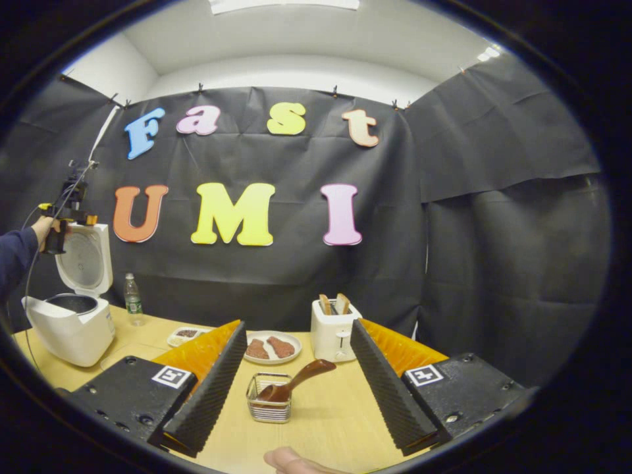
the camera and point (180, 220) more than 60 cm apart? yes
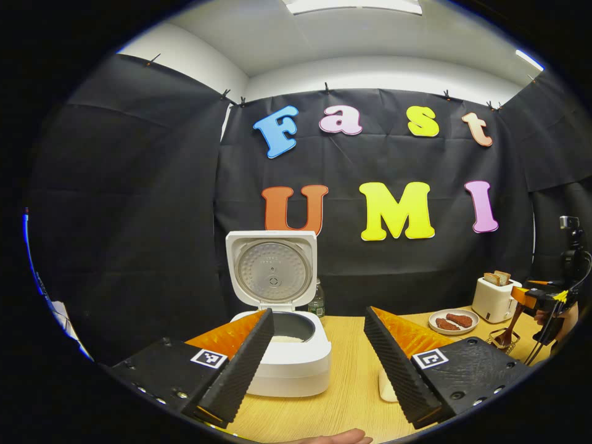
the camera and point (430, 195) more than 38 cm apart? yes
